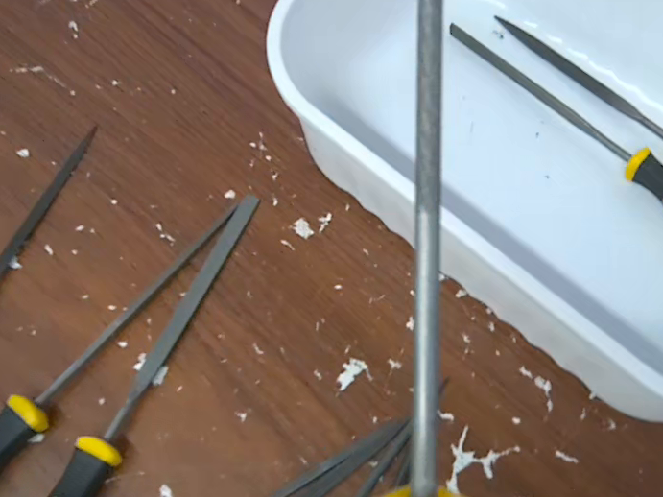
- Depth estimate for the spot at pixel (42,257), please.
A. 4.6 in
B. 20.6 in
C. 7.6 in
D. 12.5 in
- D. 12.5 in
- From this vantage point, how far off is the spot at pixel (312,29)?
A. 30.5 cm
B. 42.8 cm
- A. 30.5 cm
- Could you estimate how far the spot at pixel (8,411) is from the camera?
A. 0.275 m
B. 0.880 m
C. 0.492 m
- A. 0.275 m
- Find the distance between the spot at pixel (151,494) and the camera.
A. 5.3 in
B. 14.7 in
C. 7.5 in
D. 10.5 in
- D. 10.5 in
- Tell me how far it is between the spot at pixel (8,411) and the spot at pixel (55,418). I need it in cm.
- 1.8 cm
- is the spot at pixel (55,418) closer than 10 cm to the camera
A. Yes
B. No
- B. No
